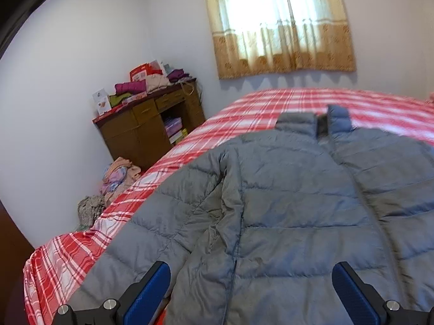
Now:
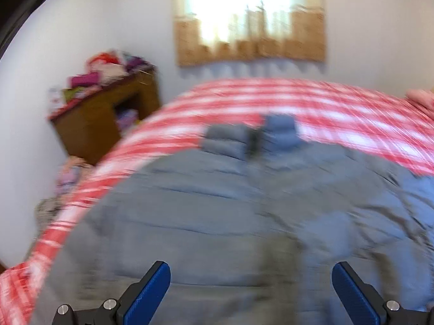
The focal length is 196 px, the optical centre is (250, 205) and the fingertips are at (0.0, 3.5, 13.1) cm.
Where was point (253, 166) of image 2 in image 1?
[323, 141]
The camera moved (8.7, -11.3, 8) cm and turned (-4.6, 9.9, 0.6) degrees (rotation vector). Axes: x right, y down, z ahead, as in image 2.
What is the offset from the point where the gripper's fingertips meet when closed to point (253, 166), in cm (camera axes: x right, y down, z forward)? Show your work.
Same point in image 1: (323, 141)
Lens distortion: too large to triangulate
Depth by eye ≈ 34.0 cm
Right of the camera ≈ 0.6 cm
Down from the camera ≈ -6.9 cm
From the fingertips = (right, down, depth) − fingertips = (0.6, -6.9, 34.0) − (0.0, 3.5, 13.1) = (0.6, -10.4, 20.9) cm
Between the fingers? no
